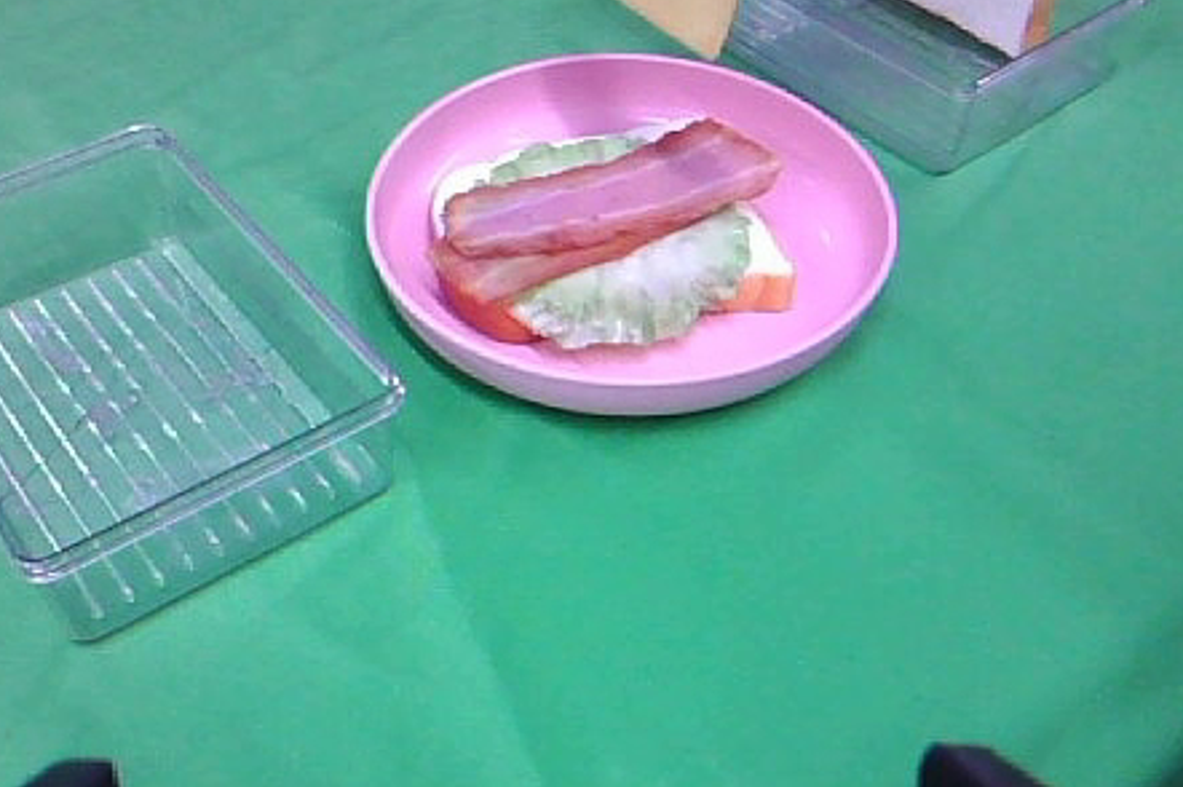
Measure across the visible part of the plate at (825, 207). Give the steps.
True size ≈ 20.7 cm
Edge pixels: (368, 234), (895, 234)
Size in the image = 895 - 368 = 527 px
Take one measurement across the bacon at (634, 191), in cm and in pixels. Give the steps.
True size ≈ 13.5 cm
Edge pixels: (453, 246), (768, 152)
Size in the image = sqrt((768 - 453)^2 + (246 - 152)^2) = 329 px
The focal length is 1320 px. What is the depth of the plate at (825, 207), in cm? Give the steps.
Distance = focal length * true size / size in the image = 1320 * 20.7 / 527 = 51.8 cm
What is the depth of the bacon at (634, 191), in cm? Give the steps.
Distance = focal length * true size / size in the image = 1320 * 13.5 / 329 = 54.2 cm
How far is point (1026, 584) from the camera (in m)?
0.443
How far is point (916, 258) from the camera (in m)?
0.552
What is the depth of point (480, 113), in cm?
58.1
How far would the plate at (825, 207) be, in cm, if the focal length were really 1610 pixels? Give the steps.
Distance = focal length * true size / size in the image = 1610 * 20.7 / 527 = 63.2 cm
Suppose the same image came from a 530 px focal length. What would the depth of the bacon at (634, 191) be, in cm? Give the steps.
Distance = focal length * true size / size in the image = 530 * 13.5 / 329 = 21.7 cm
